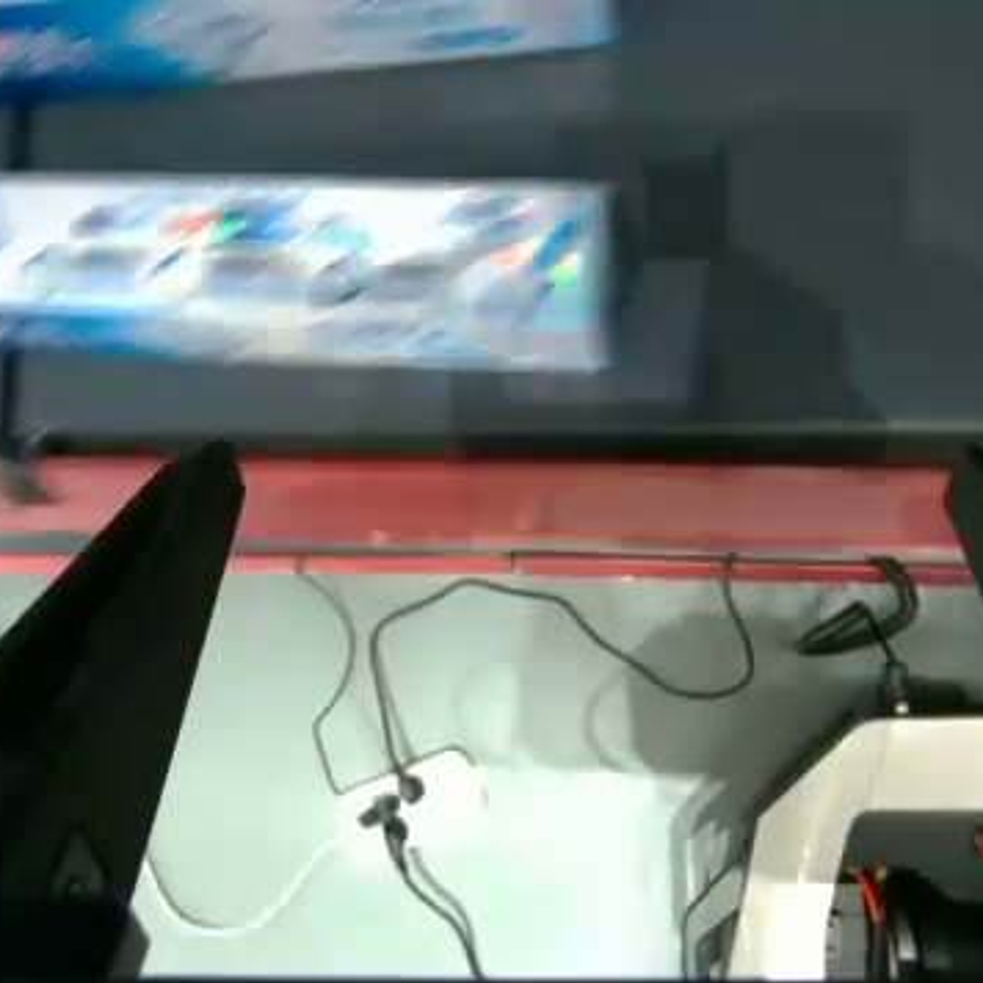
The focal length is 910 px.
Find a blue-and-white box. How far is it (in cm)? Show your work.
Location: (202, 263)
Edge pixels: (202, 357), (205, 178)
Size in the image = √((205 - 202)² + (357 - 178)²) = 179 px
Actual size ≈ 4.5 cm
Depth = focal length × actual size / size in the image = 910 × 4.5 / 179 = 22.9 cm
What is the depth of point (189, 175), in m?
0.259
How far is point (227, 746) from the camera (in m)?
1.135
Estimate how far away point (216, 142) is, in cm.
25.8
